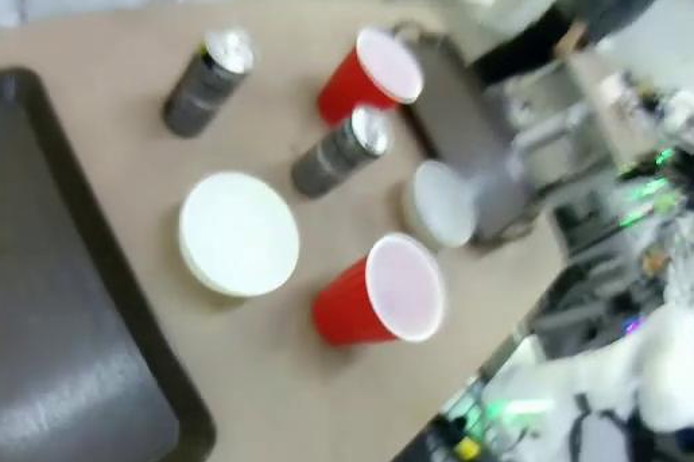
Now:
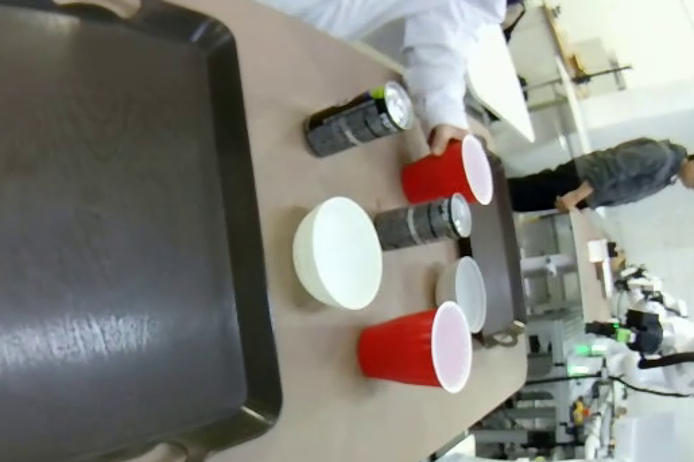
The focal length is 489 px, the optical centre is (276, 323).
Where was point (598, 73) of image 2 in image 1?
out of view
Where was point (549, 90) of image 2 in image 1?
out of view
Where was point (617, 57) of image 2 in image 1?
out of view
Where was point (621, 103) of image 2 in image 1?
out of view
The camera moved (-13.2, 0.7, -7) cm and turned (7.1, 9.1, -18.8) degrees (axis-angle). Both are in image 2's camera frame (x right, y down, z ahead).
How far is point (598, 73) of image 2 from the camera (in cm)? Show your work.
In image 1: out of view, so can't triangulate
Depth: about 370.3 cm
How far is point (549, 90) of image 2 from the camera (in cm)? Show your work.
In image 1: out of view, so can't triangulate
Depth: about 406.1 cm
